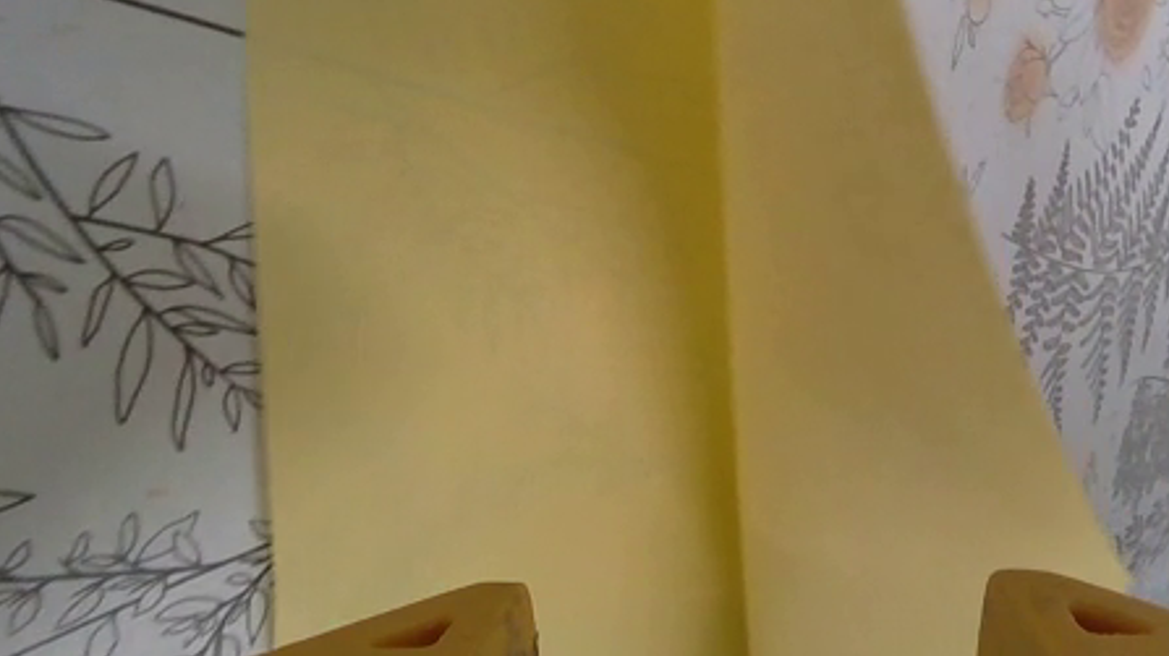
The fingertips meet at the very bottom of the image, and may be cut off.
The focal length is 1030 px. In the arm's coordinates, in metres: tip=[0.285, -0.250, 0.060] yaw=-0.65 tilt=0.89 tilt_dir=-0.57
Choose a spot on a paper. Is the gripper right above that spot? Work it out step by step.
Paper: at (571, 280)
Spot straight below the gripper: (430, 440)
Error right in the picture ~ 0.024 m
Error up in the picture ~ 0.013 m
Picture right, in the arm's axes = (cos(yaw), sin(yaw)) = (cos(-0.65), sin(-0.65)) = (0.796, -0.605)
Picture up, in the arm's axes = (-sin(yaw), cos(yaw)) = (0.605, 0.796)
Move = error right * picture right + error up * picture up = 0.024 * (0.796, -0.605) + 0.013 * (0.605, 0.796) = (0.027, -0.004) m
Goal = tip + move = (0.285, -0.250) + (0.027, -0.004) = (0.312, -0.254) m
Distance to move = sqrt(0.027**2 + (-0.004)**2) = 0.027 m
Lined up (within 0.02 m)? 0.027 >= 0.02, so no
